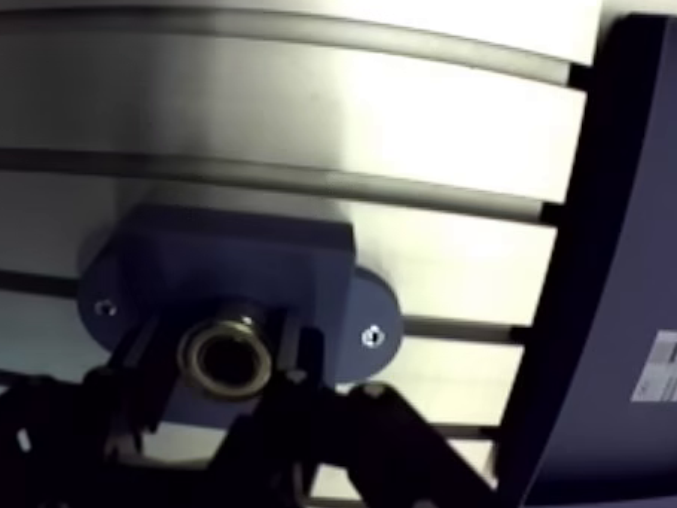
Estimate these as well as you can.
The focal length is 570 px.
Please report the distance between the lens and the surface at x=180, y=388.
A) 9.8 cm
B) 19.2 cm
B
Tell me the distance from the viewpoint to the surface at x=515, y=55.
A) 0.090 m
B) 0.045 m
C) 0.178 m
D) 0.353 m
C
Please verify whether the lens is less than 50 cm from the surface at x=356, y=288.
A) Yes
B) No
A
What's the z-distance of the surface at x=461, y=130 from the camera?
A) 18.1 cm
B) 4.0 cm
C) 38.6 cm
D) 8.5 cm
A
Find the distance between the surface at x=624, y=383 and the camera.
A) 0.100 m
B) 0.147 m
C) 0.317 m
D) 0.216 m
D
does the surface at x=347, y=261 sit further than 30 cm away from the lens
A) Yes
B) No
B
